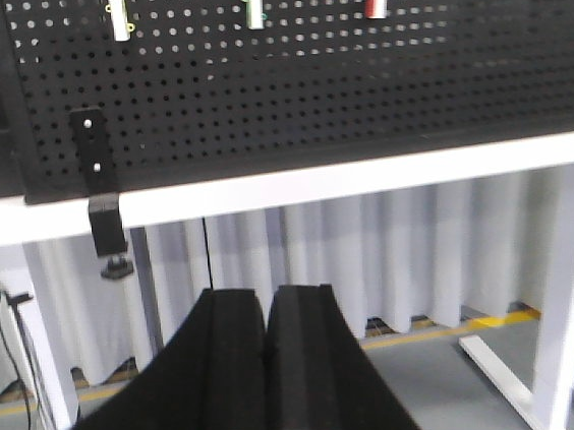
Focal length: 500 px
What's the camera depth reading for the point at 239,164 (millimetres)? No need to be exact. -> 548 millimeters
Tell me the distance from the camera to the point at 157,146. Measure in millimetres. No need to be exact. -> 518 millimeters
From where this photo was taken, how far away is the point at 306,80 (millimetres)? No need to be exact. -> 531 millimeters
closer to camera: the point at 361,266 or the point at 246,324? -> the point at 246,324
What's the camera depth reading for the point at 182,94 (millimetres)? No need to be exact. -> 502 millimeters
